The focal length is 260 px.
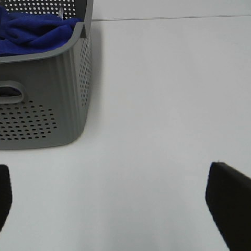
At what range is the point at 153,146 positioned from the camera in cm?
43.1

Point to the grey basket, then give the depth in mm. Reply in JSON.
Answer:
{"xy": [47, 99], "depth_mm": 328}

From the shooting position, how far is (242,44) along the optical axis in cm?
62.6

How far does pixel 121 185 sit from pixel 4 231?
6.61 inches

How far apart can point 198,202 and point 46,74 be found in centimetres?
26.8

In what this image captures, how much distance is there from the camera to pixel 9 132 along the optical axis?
14.55 inches

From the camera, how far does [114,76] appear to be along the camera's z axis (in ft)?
1.76

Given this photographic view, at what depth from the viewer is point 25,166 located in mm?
397

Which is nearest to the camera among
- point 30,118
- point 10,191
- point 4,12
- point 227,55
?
point 10,191

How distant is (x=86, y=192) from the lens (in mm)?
376

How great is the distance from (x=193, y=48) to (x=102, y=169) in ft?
1.24

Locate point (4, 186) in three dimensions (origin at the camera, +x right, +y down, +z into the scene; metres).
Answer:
(-0.052, 0.026, 0.110)

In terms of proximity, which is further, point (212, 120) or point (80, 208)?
point (212, 120)

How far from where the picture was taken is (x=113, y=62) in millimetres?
566

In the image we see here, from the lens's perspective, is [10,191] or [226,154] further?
[226,154]

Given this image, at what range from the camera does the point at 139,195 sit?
0.38 meters

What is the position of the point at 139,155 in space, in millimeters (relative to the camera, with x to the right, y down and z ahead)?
(23, 47, 419)

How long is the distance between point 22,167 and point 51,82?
16.3 cm
